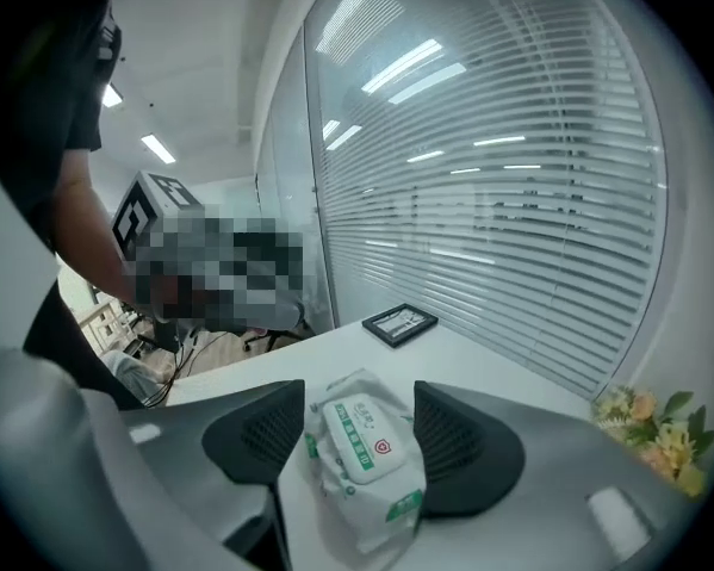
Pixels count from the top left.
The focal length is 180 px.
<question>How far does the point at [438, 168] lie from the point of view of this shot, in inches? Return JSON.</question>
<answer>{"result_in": 14.5}</answer>
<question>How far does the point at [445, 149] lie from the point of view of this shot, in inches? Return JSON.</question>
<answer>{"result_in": 13.2}</answer>
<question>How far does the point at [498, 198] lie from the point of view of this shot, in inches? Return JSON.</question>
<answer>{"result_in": 11.0}</answer>
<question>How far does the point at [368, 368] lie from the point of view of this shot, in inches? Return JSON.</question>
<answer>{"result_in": 12.7}</answer>
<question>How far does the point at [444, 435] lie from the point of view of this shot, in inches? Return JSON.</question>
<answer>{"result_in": 2.3}</answer>
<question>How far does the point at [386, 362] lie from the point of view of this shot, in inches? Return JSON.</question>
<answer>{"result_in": 13.2}</answer>
